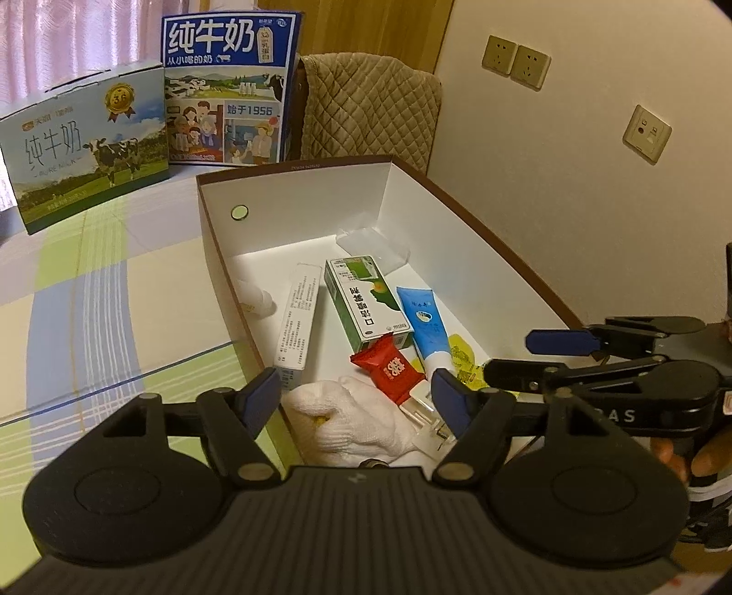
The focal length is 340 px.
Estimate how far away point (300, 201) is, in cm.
39.1
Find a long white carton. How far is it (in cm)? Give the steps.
Position in the image: (298, 321)
Endpoints: (281, 324), (311, 329)
Size in pixels = √((311 − 281)² + (329 − 324)²) = 30 px
Physical size ≈ 2.7 cm
Distance = focal length × physical size ÷ size in pixels = 340 × 2.7 ÷ 30 = 30.6 cm
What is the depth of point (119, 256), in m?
0.362
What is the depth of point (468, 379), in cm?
30.8
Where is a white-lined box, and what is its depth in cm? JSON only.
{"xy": [292, 214], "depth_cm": 39.8}
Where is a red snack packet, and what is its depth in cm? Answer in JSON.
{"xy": [388, 370], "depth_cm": 29.7}
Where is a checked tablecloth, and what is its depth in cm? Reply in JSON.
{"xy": [114, 293], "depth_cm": 32.5}
